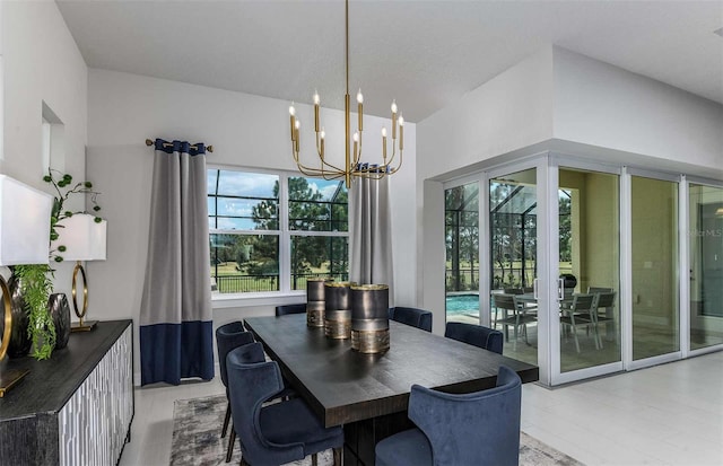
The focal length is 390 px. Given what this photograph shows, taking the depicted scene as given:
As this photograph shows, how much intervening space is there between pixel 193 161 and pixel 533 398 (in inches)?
157

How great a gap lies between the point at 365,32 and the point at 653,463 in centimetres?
354

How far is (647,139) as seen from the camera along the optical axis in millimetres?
3779

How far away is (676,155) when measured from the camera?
13.1 ft

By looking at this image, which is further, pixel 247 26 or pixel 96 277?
pixel 96 277

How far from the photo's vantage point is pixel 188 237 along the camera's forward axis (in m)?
3.99

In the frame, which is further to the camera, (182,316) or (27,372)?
(182,316)

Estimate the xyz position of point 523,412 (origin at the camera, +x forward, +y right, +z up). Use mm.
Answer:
(3156, 1308, -1449)

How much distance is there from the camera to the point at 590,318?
3.98 meters

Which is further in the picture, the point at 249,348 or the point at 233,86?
the point at 233,86

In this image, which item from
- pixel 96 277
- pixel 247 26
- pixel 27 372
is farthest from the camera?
pixel 96 277

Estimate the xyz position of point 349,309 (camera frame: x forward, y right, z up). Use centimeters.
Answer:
(253, -8, -50)

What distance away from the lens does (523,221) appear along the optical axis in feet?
13.1

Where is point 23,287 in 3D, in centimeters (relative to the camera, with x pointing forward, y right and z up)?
(170, -147, -24)

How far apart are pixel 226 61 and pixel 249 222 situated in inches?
70.3

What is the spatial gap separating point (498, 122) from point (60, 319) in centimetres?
368

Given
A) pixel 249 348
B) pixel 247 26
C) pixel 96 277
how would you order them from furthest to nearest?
pixel 96 277 > pixel 247 26 > pixel 249 348

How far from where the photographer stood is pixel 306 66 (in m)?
3.64

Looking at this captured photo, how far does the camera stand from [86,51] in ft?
11.3

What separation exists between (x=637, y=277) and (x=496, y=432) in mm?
3785

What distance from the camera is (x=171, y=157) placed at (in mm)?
3939

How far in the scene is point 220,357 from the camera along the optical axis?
8.08ft

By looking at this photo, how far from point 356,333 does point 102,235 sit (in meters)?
1.83
